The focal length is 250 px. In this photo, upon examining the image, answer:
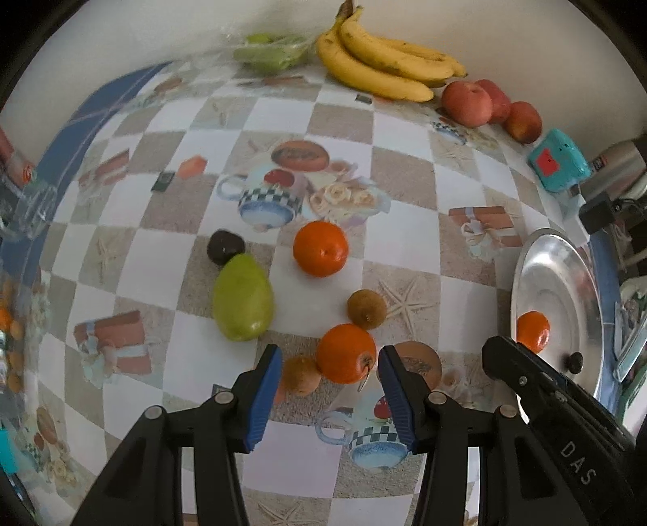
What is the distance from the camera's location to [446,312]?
0.609 feet

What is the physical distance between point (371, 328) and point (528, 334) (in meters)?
0.148

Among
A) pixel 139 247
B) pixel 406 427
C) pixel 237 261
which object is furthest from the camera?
pixel 139 247

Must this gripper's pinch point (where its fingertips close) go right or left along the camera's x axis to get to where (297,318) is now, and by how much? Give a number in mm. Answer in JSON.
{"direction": "left", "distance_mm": 21}

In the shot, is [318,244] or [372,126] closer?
[318,244]

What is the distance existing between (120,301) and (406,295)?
0.237 meters

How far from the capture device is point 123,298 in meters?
0.156

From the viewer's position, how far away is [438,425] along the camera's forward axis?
66 millimetres

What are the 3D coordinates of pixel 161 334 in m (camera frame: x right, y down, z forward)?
(-0.125, 0.038, 0.154)

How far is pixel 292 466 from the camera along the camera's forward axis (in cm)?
14.0

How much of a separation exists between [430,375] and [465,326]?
0.052 metres

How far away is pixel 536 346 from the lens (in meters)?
0.158

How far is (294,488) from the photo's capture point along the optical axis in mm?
135

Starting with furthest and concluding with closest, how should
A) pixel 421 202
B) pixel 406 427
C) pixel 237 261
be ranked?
pixel 421 202 > pixel 237 261 > pixel 406 427

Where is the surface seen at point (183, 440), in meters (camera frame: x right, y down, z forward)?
(-0.049, 0.053, 0.062)

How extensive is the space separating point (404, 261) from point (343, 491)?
0.189m

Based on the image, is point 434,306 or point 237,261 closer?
point 237,261

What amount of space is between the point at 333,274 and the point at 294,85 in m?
0.257

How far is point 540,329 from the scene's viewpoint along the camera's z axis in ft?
0.516

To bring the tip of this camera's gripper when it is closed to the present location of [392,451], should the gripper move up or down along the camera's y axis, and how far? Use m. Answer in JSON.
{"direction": "down", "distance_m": 0.089}

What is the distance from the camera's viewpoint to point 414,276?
0.624 ft

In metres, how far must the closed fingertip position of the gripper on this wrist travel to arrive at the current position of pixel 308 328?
0.042

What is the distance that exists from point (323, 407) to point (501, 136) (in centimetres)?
45.1

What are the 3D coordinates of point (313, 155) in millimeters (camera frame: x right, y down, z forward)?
(-13, -120, 210)

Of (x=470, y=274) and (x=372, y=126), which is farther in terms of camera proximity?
(x=372, y=126)

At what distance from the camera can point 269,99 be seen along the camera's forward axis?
8.93 inches

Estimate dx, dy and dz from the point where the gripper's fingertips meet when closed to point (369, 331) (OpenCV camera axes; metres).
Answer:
(0.030, -0.001, 0.044)
